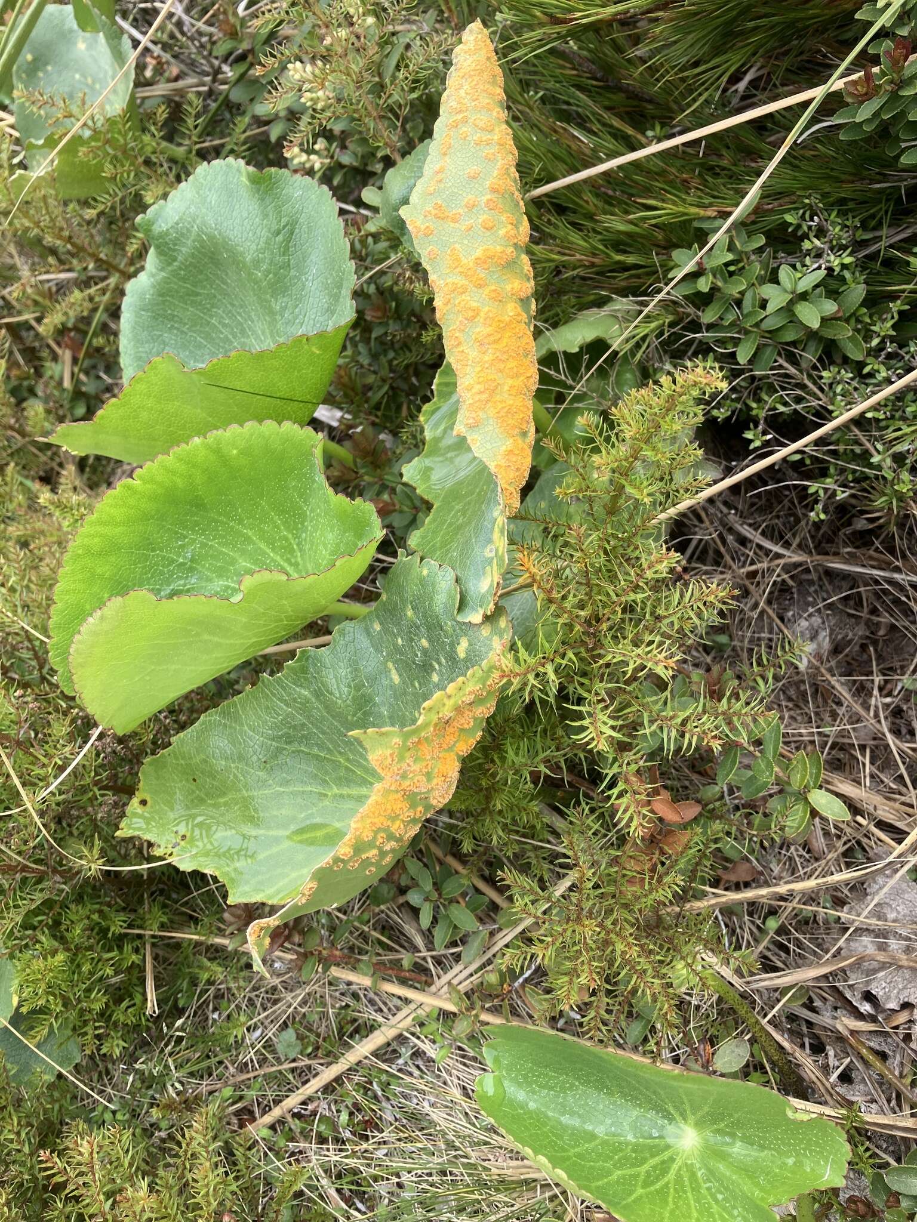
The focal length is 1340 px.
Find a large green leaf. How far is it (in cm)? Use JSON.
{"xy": [474, 325], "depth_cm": 42.5}
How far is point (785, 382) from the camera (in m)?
0.479
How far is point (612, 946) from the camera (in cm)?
44.3
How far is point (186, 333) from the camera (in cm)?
52.5
